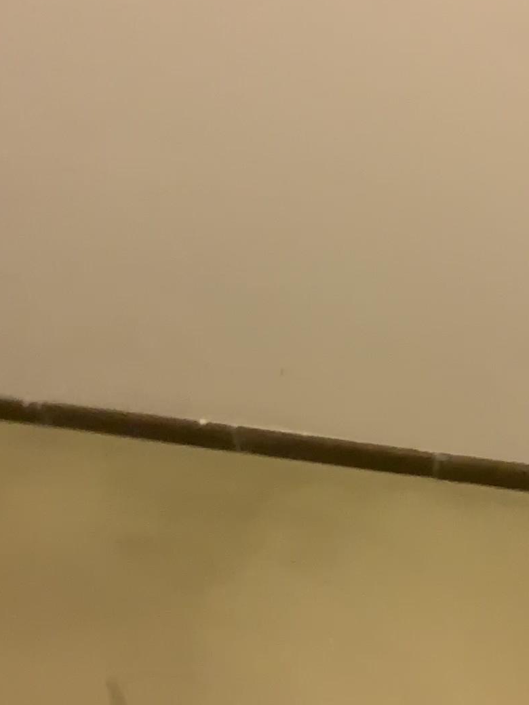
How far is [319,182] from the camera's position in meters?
0.95

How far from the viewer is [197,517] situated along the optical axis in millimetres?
1358

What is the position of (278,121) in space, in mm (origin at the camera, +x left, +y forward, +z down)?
(-12, 893, -188)

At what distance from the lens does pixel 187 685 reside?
48.9 inches

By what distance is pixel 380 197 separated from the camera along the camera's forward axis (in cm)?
95

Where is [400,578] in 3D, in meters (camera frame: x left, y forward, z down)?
(-0.16, 1.29, 0.27)

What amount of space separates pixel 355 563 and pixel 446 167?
1.89ft

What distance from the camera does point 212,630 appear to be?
1276 mm

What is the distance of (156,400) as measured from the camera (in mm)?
1344

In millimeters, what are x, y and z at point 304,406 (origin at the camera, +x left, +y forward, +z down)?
(-47, 1281, 63)

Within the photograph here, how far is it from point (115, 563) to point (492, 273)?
2.00ft

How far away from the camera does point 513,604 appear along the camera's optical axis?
125cm

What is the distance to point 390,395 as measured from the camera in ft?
4.02

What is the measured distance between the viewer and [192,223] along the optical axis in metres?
1.03
